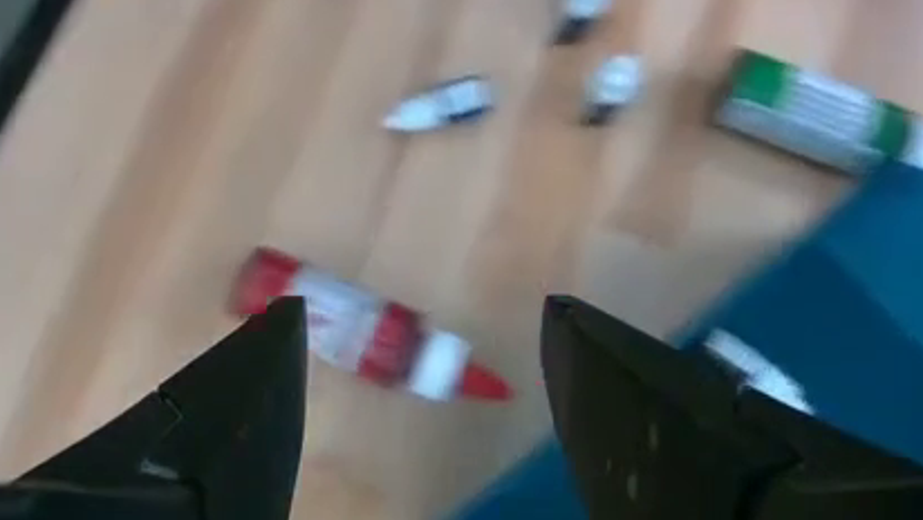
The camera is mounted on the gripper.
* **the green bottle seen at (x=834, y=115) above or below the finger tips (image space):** above
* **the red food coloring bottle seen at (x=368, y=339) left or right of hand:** left
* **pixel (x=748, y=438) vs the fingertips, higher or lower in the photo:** lower
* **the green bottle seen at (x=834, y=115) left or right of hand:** right
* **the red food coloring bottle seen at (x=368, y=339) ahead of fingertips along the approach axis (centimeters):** 15.6
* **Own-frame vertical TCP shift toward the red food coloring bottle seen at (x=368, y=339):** down
